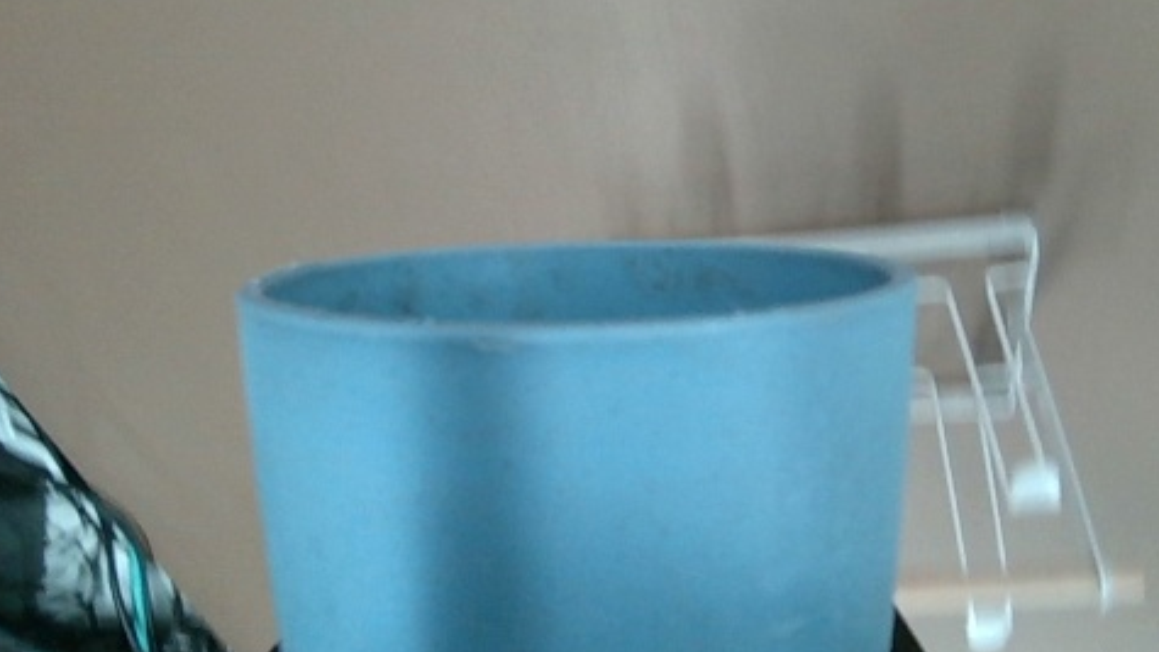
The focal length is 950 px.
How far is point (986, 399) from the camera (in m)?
0.581
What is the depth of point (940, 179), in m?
0.479
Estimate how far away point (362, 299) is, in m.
0.136
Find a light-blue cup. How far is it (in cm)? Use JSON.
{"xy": [579, 487], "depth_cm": 9.2}
